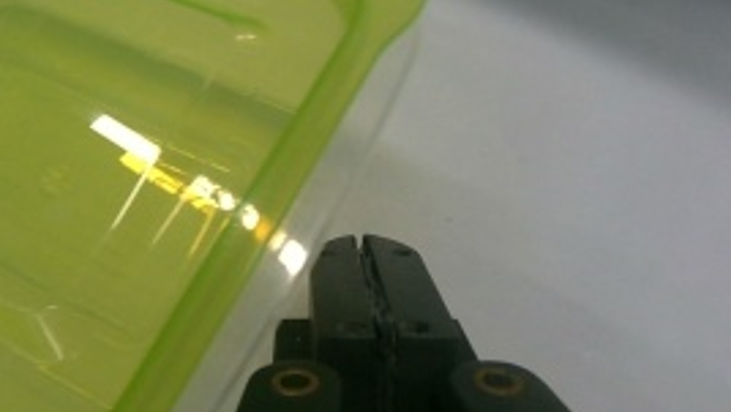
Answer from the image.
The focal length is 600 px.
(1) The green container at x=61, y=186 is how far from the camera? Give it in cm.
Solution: Estimated at 13.7 centimeters.
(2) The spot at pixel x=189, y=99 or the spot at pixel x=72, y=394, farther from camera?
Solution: Looks like the spot at pixel x=189, y=99.
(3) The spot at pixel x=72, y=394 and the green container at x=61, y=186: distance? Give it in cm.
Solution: I get 5.3 centimeters.
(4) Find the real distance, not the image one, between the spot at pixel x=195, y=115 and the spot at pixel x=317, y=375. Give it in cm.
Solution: Roughly 9.4 centimeters.
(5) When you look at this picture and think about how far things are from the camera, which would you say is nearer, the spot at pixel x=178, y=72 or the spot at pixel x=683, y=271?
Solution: Pretty sure it's the spot at pixel x=683, y=271.
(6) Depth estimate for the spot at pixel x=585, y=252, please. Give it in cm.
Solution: Looks like 13.4 centimeters.
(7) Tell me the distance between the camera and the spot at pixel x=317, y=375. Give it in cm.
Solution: Around 7.1 centimeters.
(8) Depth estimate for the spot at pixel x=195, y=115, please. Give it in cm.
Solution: It's 14.6 centimeters away.
